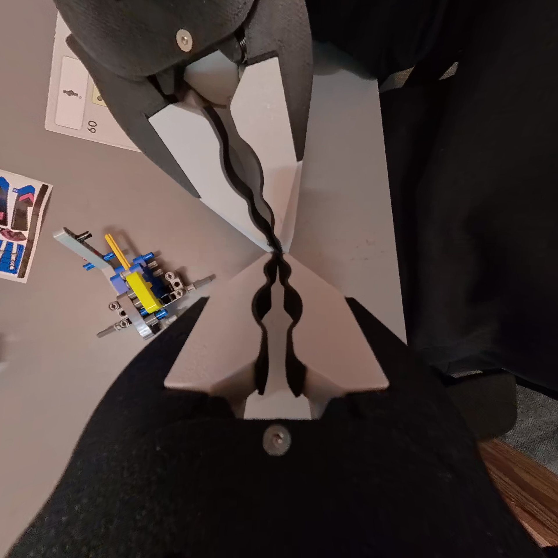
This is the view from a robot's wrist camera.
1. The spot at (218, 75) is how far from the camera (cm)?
11.2 centimeters
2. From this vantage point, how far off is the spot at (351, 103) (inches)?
9.6 inches
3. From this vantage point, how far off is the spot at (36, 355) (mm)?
197 millimeters
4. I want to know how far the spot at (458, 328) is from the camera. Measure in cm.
25.1 centimeters
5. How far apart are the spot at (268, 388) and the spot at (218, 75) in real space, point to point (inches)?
9.7 inches
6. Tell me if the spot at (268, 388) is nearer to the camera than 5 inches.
nope
